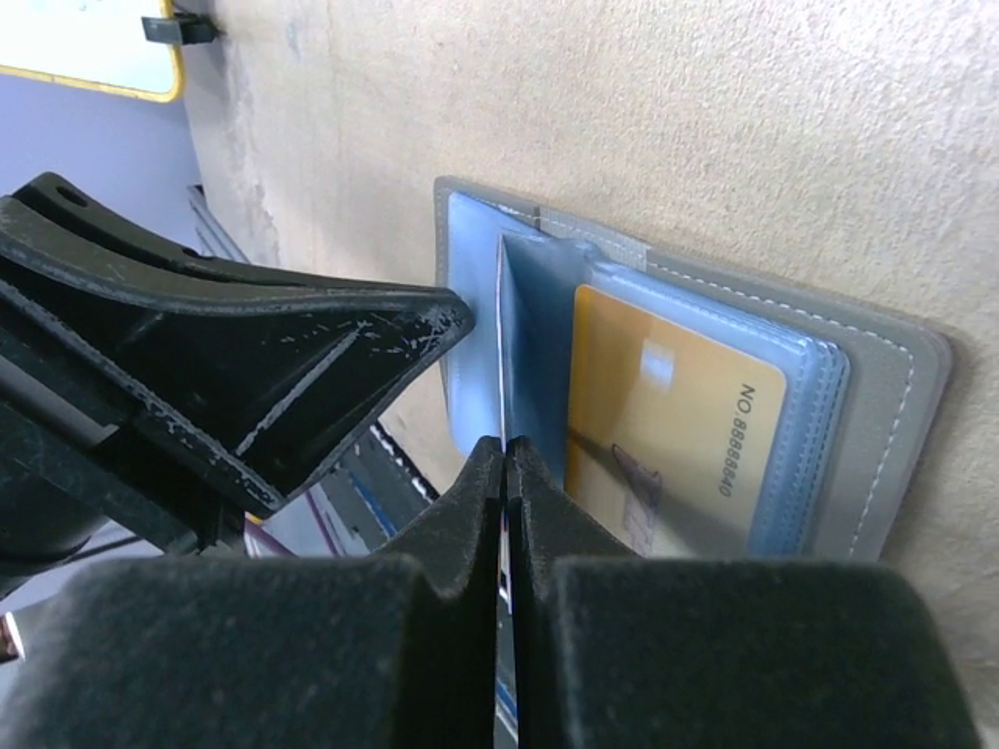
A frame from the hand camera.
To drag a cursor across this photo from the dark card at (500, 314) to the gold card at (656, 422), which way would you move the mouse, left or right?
Right.
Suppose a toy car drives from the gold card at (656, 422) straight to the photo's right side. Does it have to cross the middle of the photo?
No.
